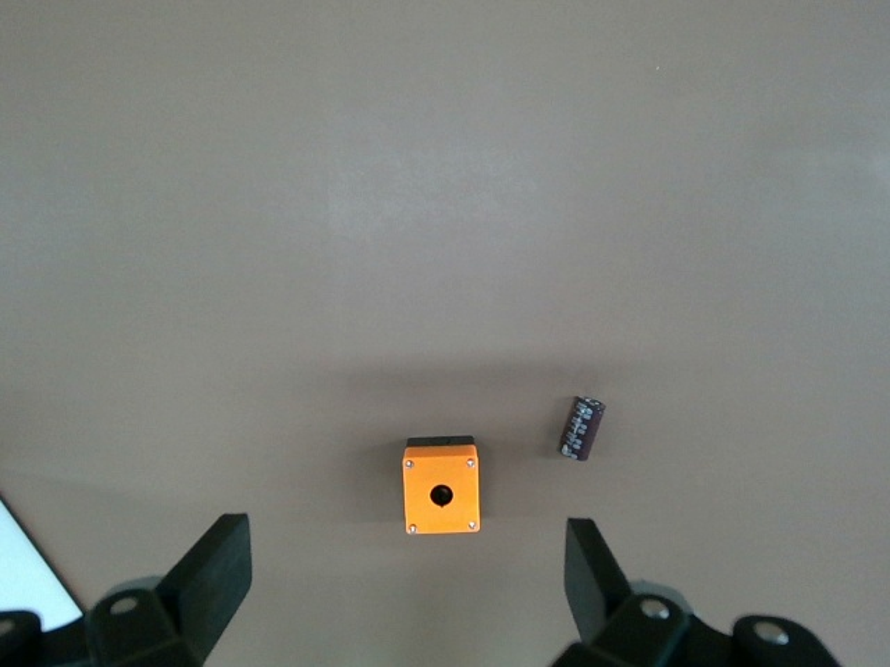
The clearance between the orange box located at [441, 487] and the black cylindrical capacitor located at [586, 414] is 4 inches.
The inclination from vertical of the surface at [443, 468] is 83°.
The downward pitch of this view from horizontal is 83°.
